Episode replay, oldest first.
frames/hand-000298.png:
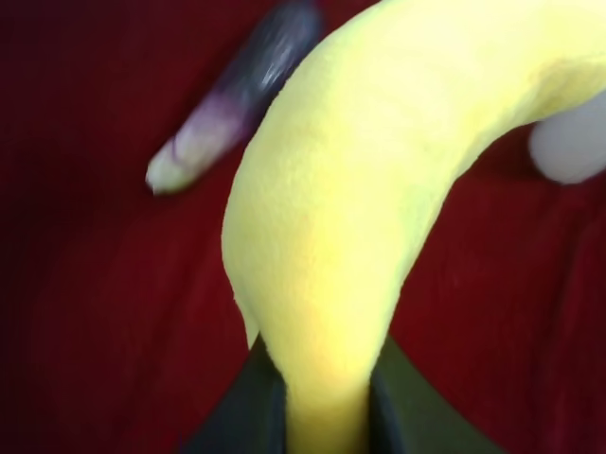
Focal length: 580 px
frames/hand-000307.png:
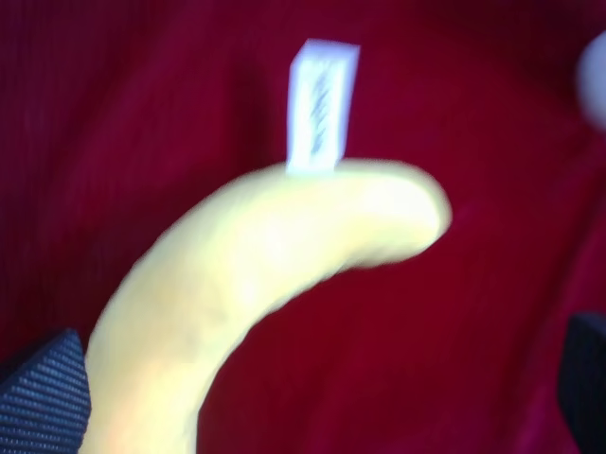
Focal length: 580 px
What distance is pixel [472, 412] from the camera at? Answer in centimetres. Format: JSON {"value_cm": 28.7}
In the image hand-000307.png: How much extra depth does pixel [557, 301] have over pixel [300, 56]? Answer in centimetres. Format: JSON {"value_cm": 4.4}
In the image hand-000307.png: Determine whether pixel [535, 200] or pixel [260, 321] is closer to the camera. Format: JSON {"value": "pixel [260, 321]"}
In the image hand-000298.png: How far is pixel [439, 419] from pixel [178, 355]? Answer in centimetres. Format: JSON {"value_cm": 26.8}
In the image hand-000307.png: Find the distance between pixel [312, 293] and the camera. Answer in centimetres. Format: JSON {"value_cm": 26.3}
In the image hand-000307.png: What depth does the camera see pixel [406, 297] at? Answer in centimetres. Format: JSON {"value_cm": 28.0}
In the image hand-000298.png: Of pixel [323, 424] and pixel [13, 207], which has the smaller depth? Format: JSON {"value": "pixel [323, 424]"}
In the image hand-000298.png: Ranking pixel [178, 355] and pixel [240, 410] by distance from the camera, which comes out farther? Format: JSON {"value": "pixel [178, 355]"}
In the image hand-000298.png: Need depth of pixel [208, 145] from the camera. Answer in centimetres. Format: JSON {"value_cm": 33.7}
